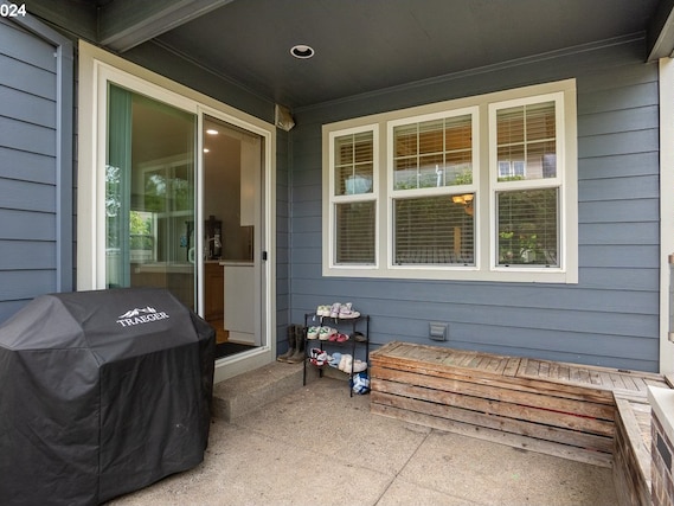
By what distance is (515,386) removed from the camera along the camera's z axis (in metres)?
2.42

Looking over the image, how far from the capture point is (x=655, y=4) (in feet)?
7.40

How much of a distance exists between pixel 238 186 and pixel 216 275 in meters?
1.21

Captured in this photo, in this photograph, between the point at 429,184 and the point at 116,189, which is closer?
the point at 116,189

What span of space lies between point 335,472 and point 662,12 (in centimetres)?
330

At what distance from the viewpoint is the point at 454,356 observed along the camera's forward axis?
9.63 ft

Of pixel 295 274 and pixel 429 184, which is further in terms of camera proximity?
pixel 295 274

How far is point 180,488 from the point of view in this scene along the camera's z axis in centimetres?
201

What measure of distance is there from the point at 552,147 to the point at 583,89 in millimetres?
448

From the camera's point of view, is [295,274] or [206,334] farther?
[295,274]

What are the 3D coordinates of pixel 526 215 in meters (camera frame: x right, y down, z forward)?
(1.50, -0.30, 2.96)

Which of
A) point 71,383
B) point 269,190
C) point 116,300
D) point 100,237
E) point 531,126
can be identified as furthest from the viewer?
point 269,190

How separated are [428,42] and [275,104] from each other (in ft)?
5.60

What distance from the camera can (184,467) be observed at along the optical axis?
203 cm

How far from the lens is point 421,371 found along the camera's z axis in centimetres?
276

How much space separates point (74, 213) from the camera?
237cm

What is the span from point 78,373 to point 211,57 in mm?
2458

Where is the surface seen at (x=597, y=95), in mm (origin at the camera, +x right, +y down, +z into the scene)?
(1894, -1144, 2698)

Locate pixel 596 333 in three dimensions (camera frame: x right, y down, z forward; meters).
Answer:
(1.89, 0.59, 2.70)

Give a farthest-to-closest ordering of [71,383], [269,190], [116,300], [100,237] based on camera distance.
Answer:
[269,190], [100,237], [116,300], [71,383]

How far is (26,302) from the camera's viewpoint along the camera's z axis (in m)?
2.17

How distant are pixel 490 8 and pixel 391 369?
2540 millimetres

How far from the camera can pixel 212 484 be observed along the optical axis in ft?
6.73
